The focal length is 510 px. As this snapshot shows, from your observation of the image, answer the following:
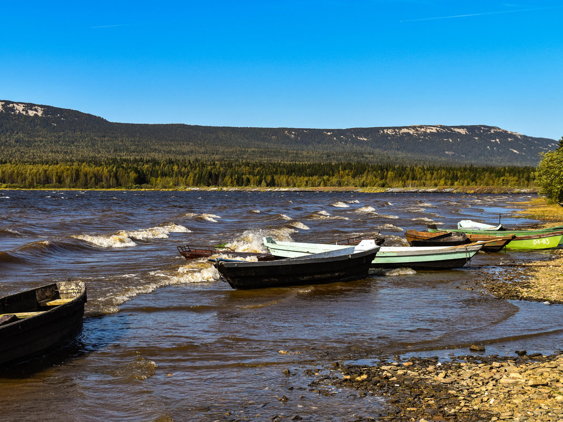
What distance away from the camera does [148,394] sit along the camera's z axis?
9491 millimetres

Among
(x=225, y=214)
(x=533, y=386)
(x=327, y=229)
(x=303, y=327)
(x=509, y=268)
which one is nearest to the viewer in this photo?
(x=533, y=386)

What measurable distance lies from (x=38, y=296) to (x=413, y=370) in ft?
31.3

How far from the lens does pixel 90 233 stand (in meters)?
41.8

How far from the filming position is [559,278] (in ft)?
65.5

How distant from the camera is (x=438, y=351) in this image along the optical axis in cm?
1141

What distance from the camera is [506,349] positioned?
1135cm

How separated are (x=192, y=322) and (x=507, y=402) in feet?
29.7

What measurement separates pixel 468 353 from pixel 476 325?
2.83 metres

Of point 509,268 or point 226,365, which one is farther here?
point 509,268

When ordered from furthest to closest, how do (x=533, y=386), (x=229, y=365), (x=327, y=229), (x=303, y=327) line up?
(x=327, y=229)
(x=303, y=327)
(x=229, y=365)
(x=533, y=386)

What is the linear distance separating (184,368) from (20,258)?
19.8 m

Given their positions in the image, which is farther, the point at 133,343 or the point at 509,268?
the point at 509,268

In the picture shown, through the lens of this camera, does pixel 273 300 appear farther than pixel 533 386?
Yes

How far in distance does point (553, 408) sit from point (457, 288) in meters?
11.8

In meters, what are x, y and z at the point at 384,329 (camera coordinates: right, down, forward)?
(2.71, 3.14, 13.49)

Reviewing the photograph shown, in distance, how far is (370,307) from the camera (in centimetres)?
1637

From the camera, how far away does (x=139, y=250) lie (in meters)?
31.6

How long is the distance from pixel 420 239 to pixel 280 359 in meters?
19.9

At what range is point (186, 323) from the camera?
14644 millimetres

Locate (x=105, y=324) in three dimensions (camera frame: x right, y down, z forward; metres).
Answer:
(-4.97, 3.21, 14.55)

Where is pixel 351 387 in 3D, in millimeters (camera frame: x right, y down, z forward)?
(1274, 3197, 9252)

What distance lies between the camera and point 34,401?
9363mm
